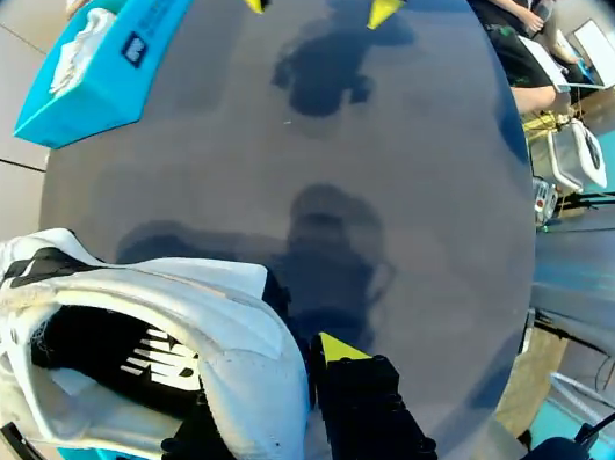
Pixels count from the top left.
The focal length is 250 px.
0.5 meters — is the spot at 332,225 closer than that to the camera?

Yes

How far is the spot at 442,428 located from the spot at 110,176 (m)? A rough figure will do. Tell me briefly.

Just about 0.68 meters.

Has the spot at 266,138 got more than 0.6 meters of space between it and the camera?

No

